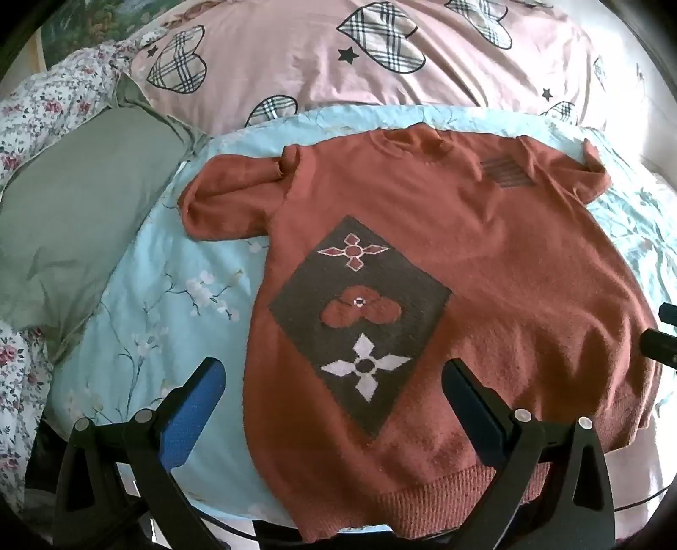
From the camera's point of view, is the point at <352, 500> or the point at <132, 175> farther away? the point at <132, 175>
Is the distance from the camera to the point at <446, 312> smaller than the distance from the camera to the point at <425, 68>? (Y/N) Y
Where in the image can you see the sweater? <487, 254>
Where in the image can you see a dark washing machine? dark washing machine not found
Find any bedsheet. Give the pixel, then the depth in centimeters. <169, 296>, 29.0 cm
